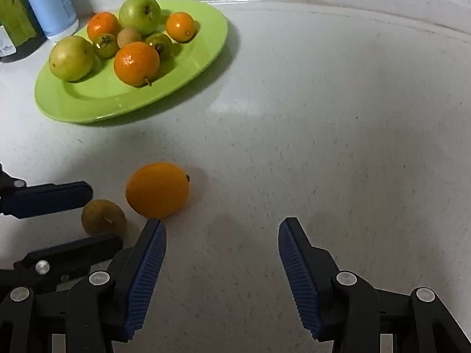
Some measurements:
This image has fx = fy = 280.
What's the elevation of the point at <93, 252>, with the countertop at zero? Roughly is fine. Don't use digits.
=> thirty millimetres
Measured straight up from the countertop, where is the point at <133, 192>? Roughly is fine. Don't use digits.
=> twenty-three millimetres
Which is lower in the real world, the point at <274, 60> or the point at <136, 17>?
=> the point at <274, 60>
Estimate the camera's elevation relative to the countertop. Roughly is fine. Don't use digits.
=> one hundred fifty-six millimetres
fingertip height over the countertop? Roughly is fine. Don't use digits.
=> thirty-two millimetres
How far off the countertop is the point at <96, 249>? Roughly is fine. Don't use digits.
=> thirty millimetres
